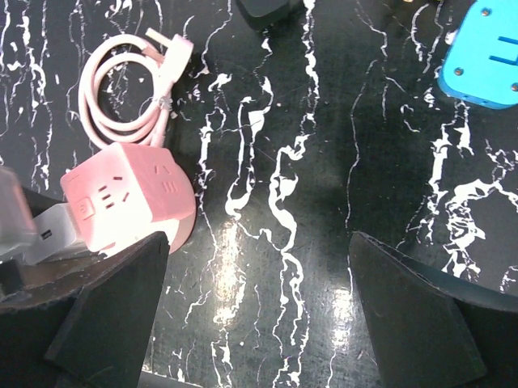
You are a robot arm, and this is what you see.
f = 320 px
Prompt: Dragging a cursor across the photo from the left edge to the right edge, which would it pass first, the white plug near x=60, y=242 or the blue adapter?
Response: the white plug

Prompt: Suppose the image were accidentally flipped left-to-right. On which side of centre would the white plug then be, right or left?
Response: right

Prompt: Should an alarm that triggers when the blue adapter is right of the gripper in the camera view stay silent?
Response: no

Prompt: Going from the bottom of the image toward the top, which do you get to later: the white plug or the blue adapter?
Response: the blue adapter

